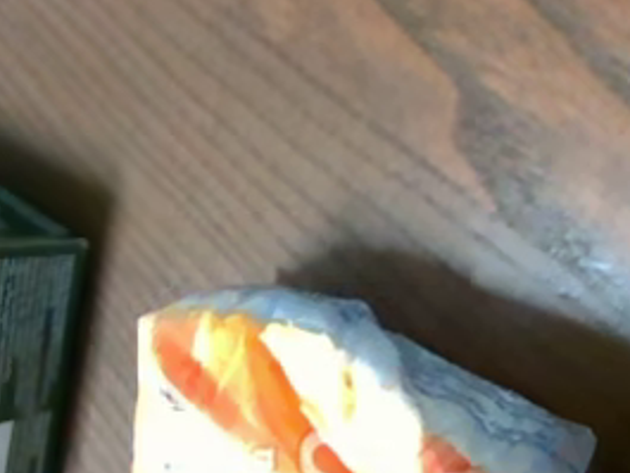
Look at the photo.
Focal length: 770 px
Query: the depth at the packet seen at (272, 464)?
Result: 10.3 cm
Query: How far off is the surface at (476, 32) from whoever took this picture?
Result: 10.2 cm
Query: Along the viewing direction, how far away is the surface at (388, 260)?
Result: 11.4 cm
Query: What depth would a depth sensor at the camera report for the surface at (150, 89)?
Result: 14.9 cm
